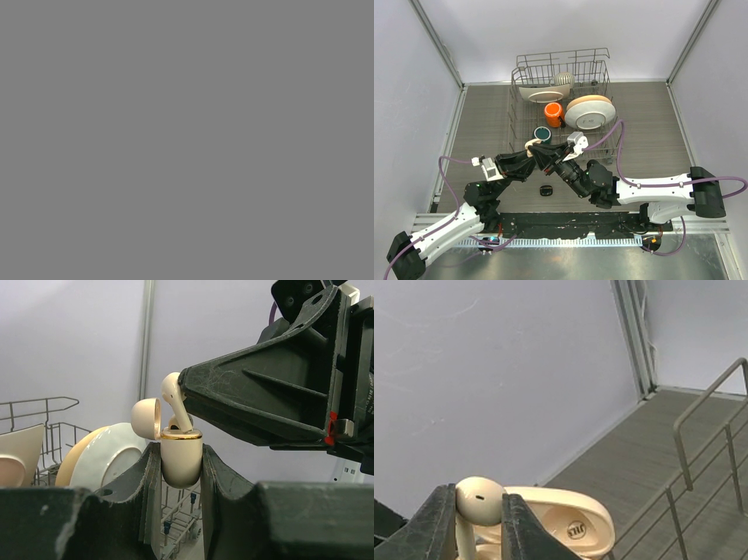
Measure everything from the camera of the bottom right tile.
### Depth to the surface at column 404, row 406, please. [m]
Its depth is about 0.653 m.

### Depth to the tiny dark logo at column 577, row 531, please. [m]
Its depth is about 0.162 m.

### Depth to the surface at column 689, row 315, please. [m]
Its depth is about 0.857 m.

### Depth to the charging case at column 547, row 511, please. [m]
Its depth is about 0.161 m.

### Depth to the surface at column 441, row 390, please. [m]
Its depth is about 0.688 m.

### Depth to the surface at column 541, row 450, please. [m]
Its depth is about 0.840 m.

